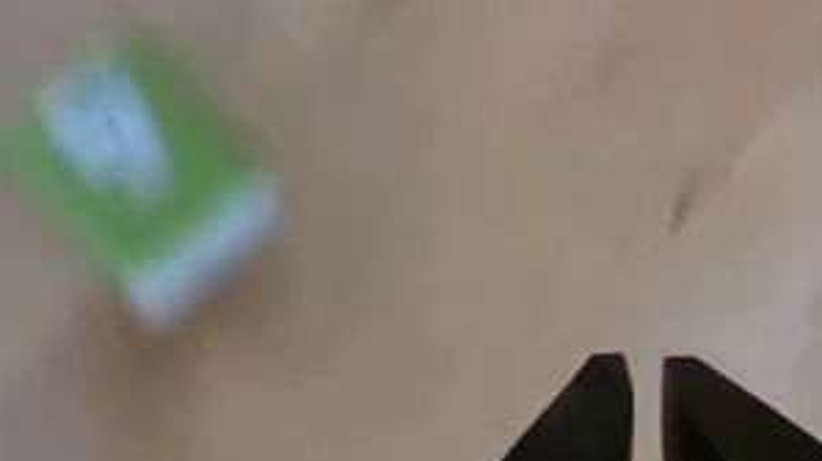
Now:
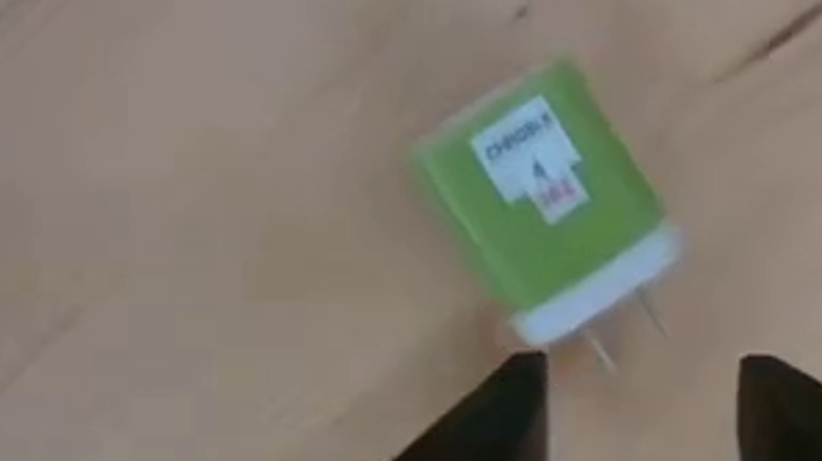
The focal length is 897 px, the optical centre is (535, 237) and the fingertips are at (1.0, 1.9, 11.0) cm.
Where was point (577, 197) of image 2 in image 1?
[164, 173]
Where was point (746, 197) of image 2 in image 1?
[354, 134]
